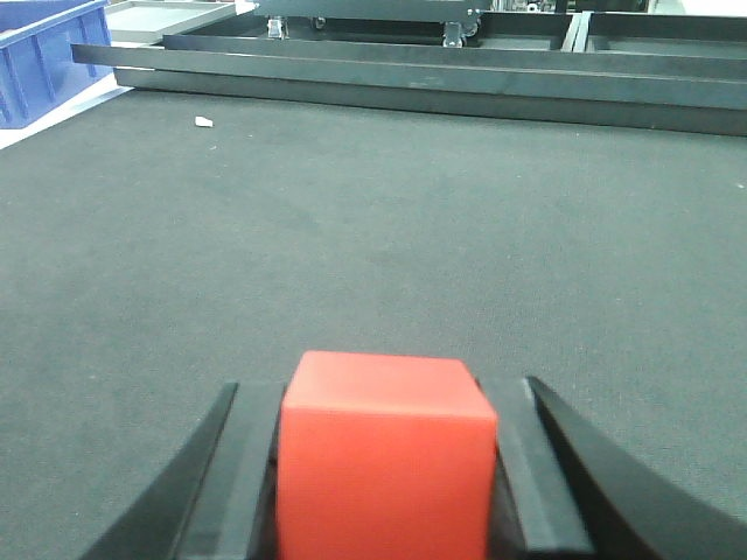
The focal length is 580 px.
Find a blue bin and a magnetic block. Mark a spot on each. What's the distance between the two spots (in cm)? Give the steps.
Blue bin: at (40, 75), depth ≈ 107.7 cm
Magnetic block: at (388, 443), depth ≈ 8.9 cm
Gap in the image plane ≈ 72.3 cm
Depth gap = 107.7 − 8.9 = 98.8 cm
Distance = √(gap in the image plane² + depth gap²) = √(72.3² + 98.8²) = 122.4 cm
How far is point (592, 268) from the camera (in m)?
0.597
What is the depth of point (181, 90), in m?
1.129
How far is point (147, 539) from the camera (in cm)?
7.0
